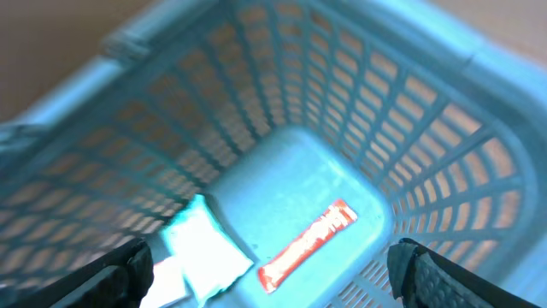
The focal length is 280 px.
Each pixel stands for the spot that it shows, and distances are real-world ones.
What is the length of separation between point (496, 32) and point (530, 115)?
407 mm

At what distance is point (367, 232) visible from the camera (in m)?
0.374

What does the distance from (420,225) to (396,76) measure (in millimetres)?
183

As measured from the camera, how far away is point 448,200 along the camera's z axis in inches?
10.30

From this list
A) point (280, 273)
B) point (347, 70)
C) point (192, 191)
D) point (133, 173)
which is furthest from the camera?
point (192, 191)

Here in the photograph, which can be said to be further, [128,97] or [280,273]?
[280,273]

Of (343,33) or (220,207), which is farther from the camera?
(220,207)

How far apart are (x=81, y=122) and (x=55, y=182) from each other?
68 mm

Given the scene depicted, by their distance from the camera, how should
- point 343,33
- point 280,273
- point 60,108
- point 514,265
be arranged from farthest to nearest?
point 280,273 → point 343,33 → point 60,108 → point 514,265

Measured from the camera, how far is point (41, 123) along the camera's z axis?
20.1 cm

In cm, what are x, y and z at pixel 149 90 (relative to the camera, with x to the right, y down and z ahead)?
(-11.3, -5.9, 25.2)

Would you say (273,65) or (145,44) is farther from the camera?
(273,65)

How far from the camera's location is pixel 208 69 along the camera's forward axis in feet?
0.932

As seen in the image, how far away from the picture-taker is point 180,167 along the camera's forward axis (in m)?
0.354

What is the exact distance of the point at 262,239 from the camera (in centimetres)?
39.1

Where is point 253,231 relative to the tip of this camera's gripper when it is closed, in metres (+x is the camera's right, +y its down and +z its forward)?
(-0.029, 0.076, 0.302)

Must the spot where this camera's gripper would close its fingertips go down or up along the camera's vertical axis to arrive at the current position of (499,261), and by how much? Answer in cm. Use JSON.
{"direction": "down", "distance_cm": 4.3}

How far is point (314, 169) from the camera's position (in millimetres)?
418

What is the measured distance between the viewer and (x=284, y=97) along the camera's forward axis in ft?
1.253

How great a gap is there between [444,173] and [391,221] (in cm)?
14.2

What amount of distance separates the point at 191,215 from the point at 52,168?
189 mm

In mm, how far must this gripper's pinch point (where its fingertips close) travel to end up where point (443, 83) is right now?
180

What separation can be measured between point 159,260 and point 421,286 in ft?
1.299

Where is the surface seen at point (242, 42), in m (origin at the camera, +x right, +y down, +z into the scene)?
(-0.033, -0.117, 0.288)

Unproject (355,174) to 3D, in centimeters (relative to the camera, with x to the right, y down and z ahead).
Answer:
(11.7, 2.9, 40.0)

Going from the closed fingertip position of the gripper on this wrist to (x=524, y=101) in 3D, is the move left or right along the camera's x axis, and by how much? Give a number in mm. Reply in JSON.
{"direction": "right", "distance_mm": 151}

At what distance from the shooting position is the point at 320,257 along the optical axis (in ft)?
1.215
